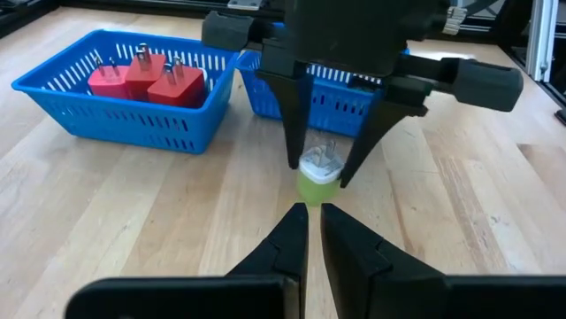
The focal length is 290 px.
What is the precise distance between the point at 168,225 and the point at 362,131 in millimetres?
149

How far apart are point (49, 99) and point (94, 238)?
0.115 m

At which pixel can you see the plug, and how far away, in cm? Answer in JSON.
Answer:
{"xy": [318, 176], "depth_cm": 19.9}

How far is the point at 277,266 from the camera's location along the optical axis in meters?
0.061

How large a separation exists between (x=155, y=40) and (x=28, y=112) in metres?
0.144

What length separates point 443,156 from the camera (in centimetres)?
26.9

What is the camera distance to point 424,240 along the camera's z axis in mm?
206

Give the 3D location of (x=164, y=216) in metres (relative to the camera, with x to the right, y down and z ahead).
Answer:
(-0.088, 0.040, 0.209)

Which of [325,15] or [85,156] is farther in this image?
[85,156]

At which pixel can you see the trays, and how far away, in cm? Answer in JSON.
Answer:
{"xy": [115, 124], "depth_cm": 23.0}

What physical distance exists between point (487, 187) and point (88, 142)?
35.4cm

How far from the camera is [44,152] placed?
24.5 cm

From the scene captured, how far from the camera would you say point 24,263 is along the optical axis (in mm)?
180

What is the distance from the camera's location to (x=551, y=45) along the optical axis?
38.7cm

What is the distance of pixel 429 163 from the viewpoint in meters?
0.261

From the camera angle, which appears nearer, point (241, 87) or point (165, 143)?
point (165, 143)

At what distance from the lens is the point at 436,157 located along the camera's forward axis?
267 mm

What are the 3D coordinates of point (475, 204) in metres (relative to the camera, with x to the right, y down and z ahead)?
(0.155, 0.034, 0.232)

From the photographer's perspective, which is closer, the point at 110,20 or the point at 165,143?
the point at 165,143
